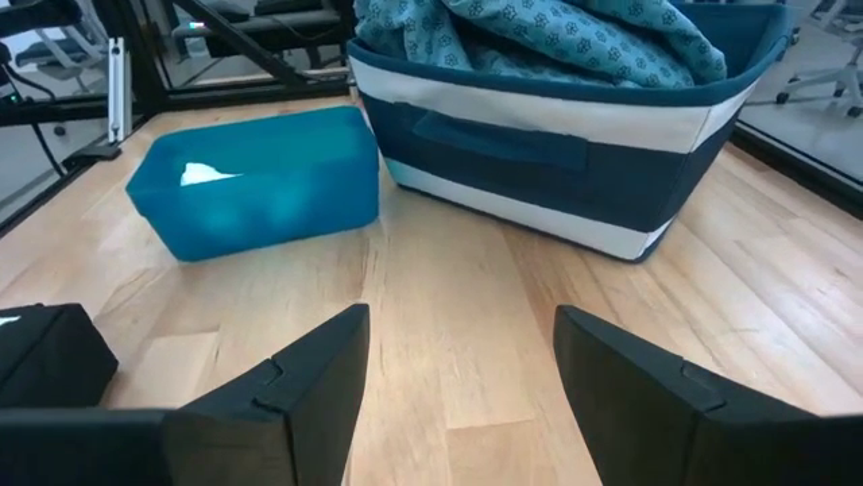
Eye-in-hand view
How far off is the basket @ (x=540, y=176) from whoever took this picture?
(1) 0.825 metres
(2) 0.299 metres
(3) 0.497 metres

(2)

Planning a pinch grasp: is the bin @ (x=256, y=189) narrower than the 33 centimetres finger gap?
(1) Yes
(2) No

(1)

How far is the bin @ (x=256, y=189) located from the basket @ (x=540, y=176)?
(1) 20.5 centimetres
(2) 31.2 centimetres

(1)

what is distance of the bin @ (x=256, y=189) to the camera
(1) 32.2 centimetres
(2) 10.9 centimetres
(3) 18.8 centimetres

(1)

